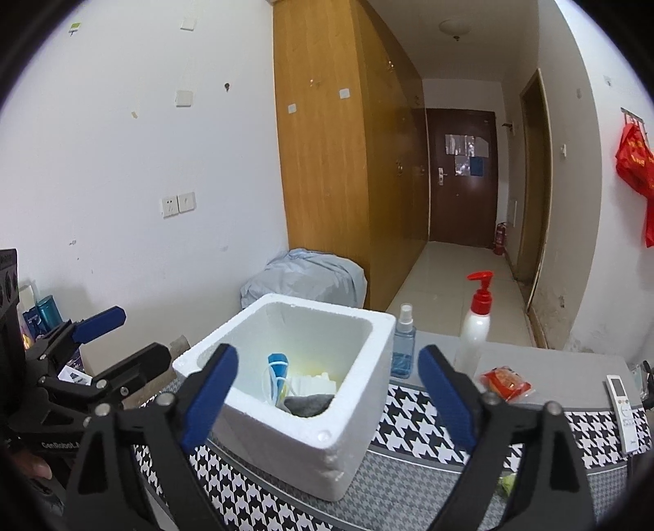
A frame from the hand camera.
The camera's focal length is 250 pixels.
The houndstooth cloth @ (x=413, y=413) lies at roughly 0.3 m from the camera.
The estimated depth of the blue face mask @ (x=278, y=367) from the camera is 0.3 m.
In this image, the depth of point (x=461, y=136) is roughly 2.8 m.
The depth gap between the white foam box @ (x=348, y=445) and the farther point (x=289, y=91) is 1.1 m.
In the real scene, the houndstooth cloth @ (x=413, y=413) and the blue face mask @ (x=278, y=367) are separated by 0.2 m, point to point.
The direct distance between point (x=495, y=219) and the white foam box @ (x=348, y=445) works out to 3.8 m.
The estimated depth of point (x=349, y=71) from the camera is 1.0 m.
